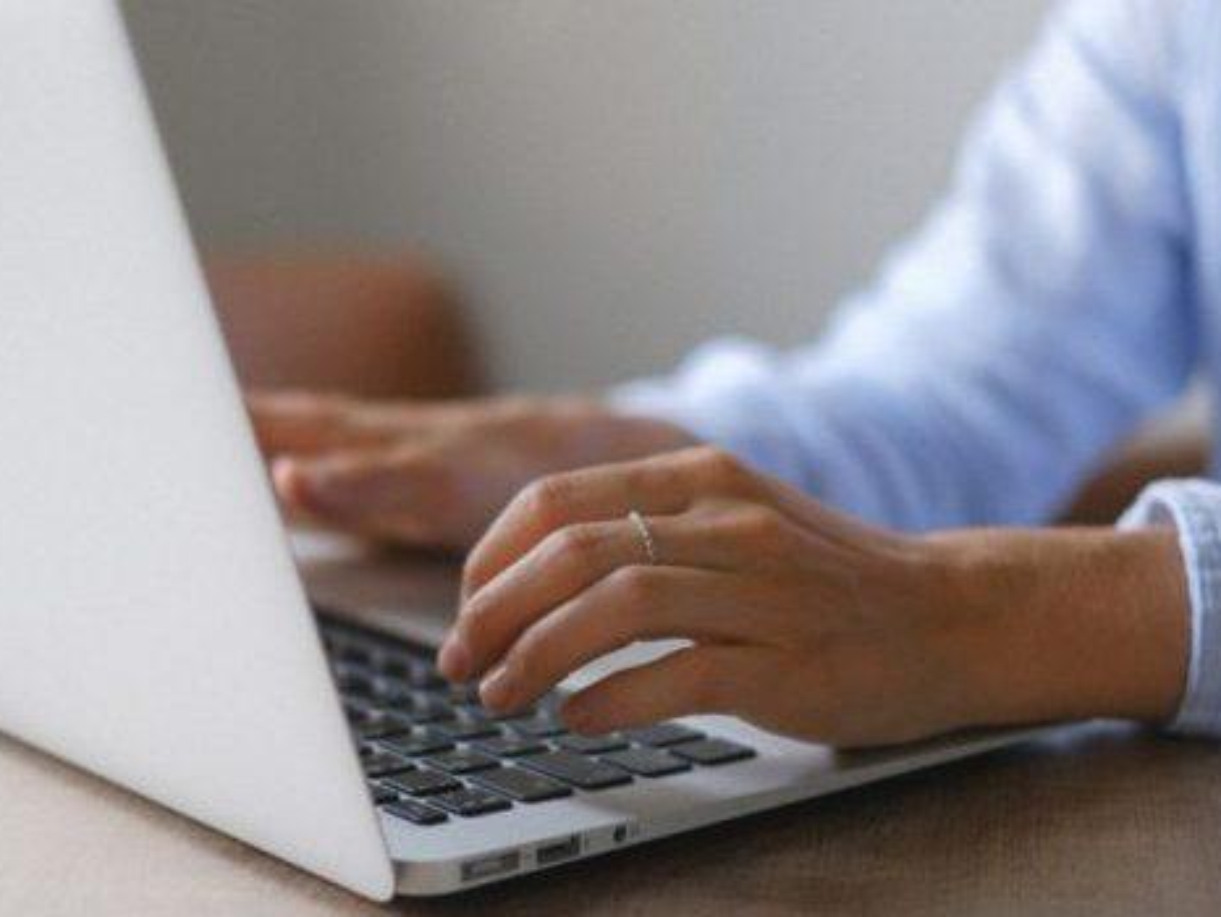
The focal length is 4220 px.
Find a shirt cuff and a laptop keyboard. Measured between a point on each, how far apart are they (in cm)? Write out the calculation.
Shirt cuff: at (1206, 603), depth ≈ 141.7 cm
Laptop keyboard: at (483, 745), depth ≈ 138.5 cm
Offset across the image ≈ 24.7 cm
Depth offset = 141.7 - 138.5 = 3.2 cm
Total distance = √(offset across the image² + depth offset²) = √(24.7² + 3.2²) = 24.9 cm
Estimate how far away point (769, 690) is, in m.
1.351
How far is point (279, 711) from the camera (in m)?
1.243
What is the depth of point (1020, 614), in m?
1.403
